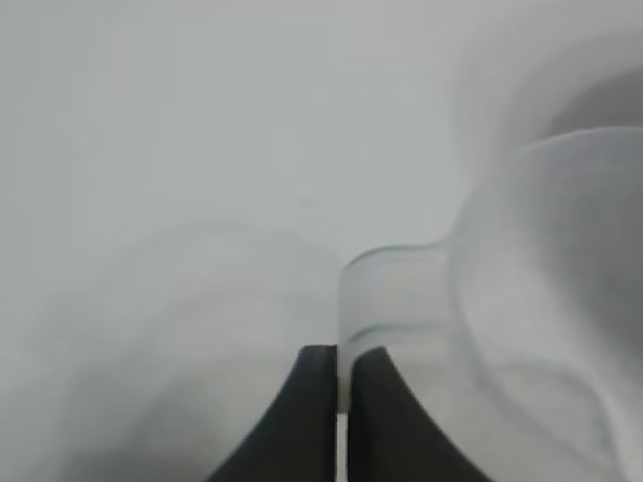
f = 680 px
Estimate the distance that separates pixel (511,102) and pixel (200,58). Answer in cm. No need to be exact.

12 cm

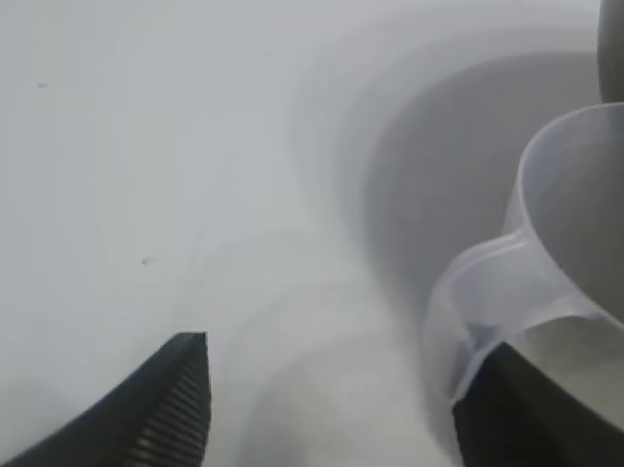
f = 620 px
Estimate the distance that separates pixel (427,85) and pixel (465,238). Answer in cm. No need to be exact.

9 cm

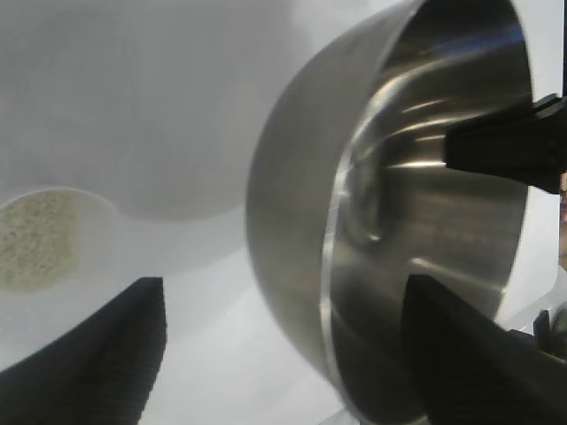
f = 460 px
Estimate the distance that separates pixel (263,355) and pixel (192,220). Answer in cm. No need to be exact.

14 cm

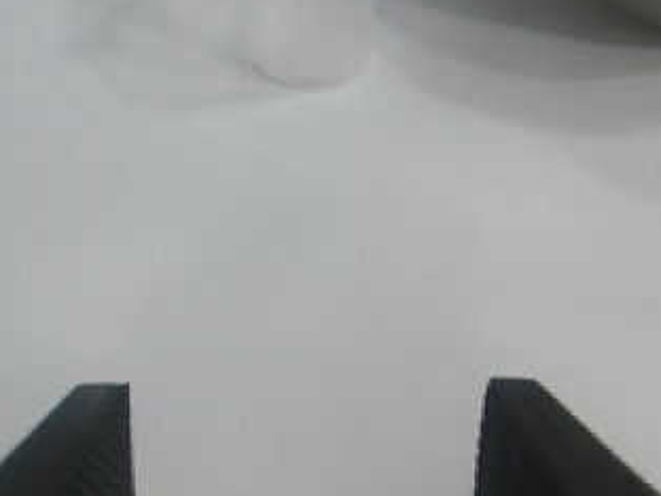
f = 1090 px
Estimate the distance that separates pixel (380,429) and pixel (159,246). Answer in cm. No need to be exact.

9 cm

